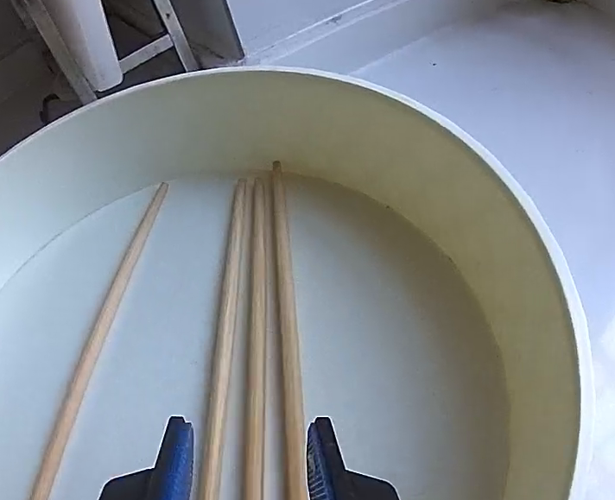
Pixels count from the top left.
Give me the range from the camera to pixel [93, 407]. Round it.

About 20 cm

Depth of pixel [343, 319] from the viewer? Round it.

About 21 cm

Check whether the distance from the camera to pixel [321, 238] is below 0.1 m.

No

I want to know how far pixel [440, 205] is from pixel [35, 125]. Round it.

About 37 cm

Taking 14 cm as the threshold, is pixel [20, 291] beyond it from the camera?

Yes

